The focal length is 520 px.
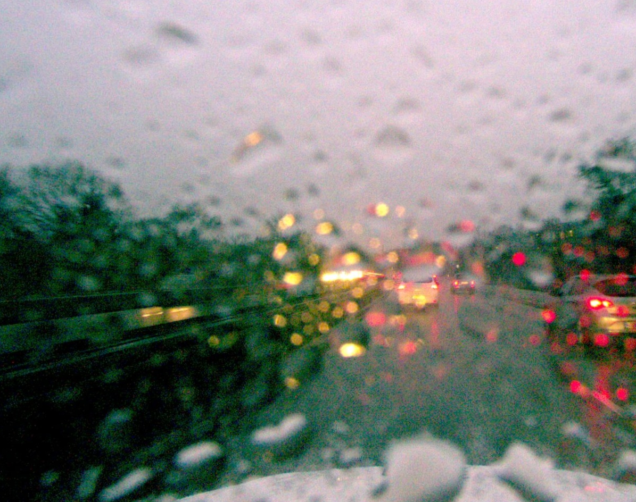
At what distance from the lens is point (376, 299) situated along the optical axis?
20.3 m

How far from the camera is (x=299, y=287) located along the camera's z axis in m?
13.6

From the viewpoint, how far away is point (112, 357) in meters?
5.20

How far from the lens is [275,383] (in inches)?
290

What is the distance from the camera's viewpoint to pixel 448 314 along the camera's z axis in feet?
64.3

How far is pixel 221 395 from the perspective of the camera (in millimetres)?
6697

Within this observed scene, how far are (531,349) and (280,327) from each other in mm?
5858

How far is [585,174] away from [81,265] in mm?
35946

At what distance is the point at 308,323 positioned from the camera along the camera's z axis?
1467 centimetres

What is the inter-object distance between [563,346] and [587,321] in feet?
4.06

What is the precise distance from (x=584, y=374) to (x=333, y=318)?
9.50 metres

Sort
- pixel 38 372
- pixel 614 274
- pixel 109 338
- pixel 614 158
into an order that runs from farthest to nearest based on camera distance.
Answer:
pixel 614 158
pixel 614 274
pixel 109 338
pixel 38 372

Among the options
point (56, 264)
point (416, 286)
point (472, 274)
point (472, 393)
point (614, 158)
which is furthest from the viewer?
point (56, 264)

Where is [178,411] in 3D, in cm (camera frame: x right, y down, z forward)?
(-151, 180, 620)

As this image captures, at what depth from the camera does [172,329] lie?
7.37 m

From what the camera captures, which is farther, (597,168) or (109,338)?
(597,168)

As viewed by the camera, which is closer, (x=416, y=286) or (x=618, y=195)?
(x=416, y=286)

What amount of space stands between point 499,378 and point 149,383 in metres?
4.60

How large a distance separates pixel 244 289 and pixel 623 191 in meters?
24.1

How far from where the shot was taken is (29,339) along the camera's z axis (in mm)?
4862

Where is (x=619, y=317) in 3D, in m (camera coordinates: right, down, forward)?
(5.27, 1.15, 8.16)

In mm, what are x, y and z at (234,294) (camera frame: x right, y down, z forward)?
(-1260, 714, 8726)

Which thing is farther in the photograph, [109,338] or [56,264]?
[56,264]
